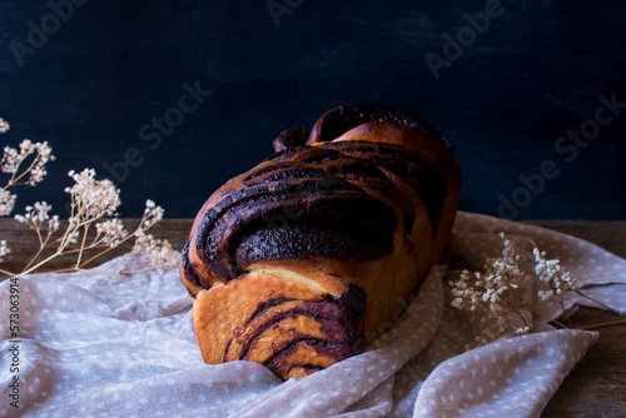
Q: Not the pixel distance, the real one: how far is the dried baby's breath sprig located at (495, 294) from the babka loaf located at (321, 240) in mm? Roughly is fine. Answer in a sentence.
A: The segment joining the dried baby's breath sprig located at (495, 294) and the babka loaf located at (321, 240) has a length of 130mm.
Q: Not the pixel distance, the real one: how far is the point at (537, 343) from the point at (68, 303) in mm? Roughly is fine. Answer in a sentence.
A: The segment joining the point at (537, 343) and the point at (68, 303) has a length of 328mm.
Q: Not the pixel distance, the real one: how far is the point at (398, 337) from the point at (416, 150) in mm? Roughly is fine. Answer in a sentence.
A: The segment joining the point at (398, 337) and the point at (416, 150) has a length of 158mm.
Q: Depth reading at the dried baby's breath sprig located at (495, 294) in mm? Roughly is fine. Answer in a sentence.
A: The camera is separated from the dried baby's breath sprig located at (495, 294) by 648mm.
